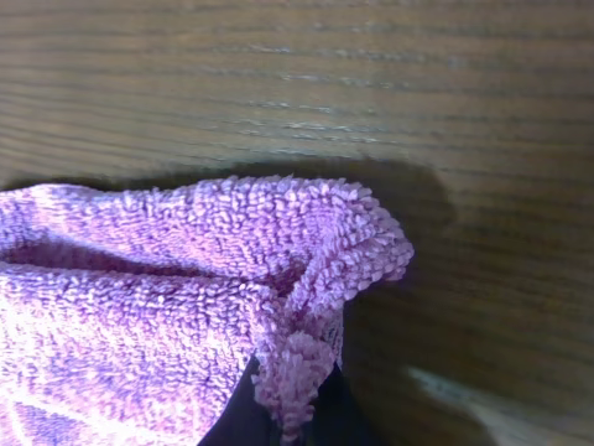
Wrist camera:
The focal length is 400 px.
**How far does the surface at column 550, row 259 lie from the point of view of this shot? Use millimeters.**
Approx. 83 millimeters.

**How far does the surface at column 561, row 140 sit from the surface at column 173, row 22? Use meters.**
Approx. 0.098 meters.

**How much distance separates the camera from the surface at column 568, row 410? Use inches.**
Approx. 3.4 inches.

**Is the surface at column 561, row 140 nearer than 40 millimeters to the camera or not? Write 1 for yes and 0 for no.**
0

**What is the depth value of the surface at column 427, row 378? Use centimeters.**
Approx. 9.7 centimeters.

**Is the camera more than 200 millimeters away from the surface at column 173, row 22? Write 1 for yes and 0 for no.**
0

